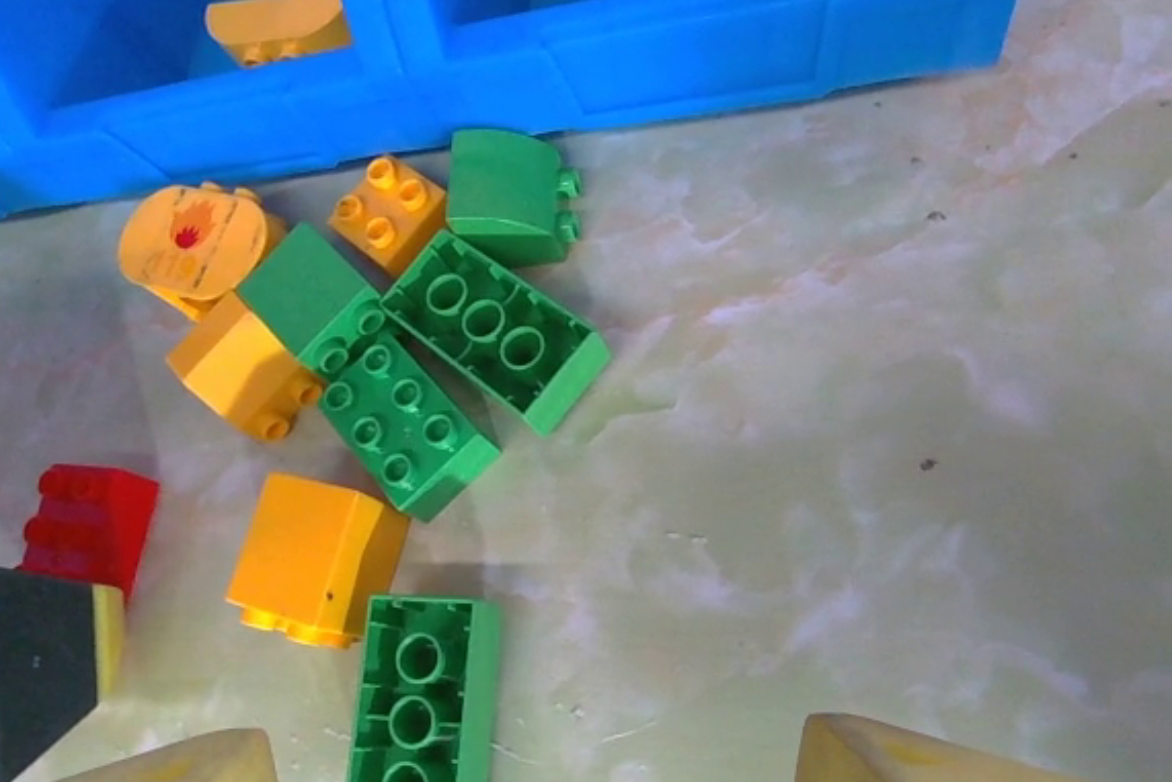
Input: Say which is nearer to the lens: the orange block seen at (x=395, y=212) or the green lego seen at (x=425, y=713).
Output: green lego
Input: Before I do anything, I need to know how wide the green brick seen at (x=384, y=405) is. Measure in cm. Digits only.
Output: 3.1
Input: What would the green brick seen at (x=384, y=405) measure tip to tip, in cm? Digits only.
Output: 5.1
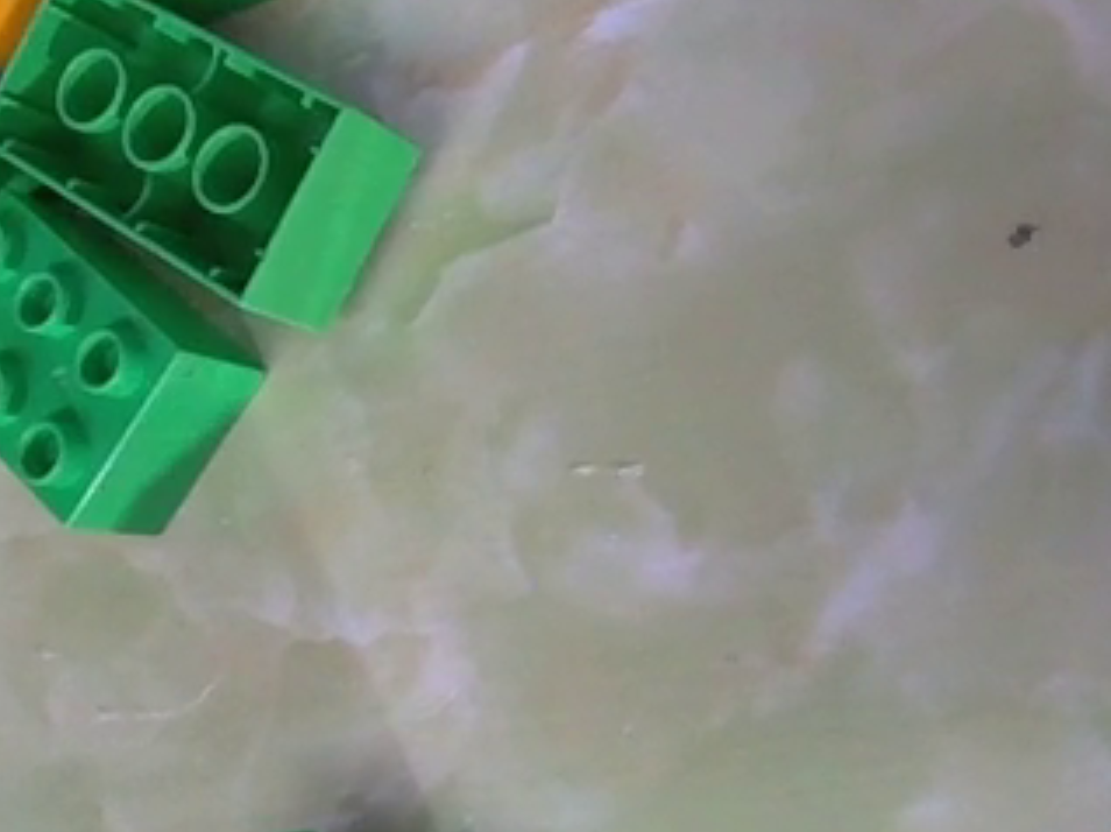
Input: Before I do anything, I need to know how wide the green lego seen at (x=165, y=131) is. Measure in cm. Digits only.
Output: 3.2
